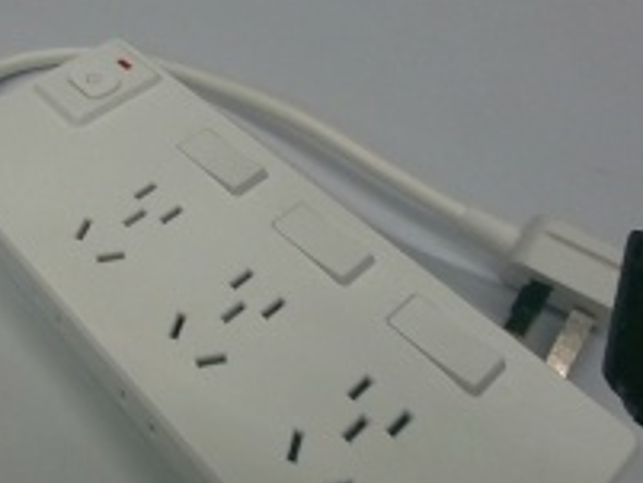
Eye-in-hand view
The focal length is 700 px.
estimated 3D distance, the surface at 628,356 to the strip @ 231,292 - 11.9 cm
the strip @ 231,292 z distance from camera - 19.4 cm
distance camera to the plug @ 561,270 - 20.6 cm
the surface at 628,356 distance from lens - 9.3 cm
straight-line distance the plug @ 561,270 to the surface at 455,65 - 13.0 cm
estimated depth of the surface at 359,299 - 19.8 cm
straight-line distance the surface at 75,283 to the surface at 359,299 - 8.0 cm
lens-to-surface at 455,65 distance - 30.5 cm
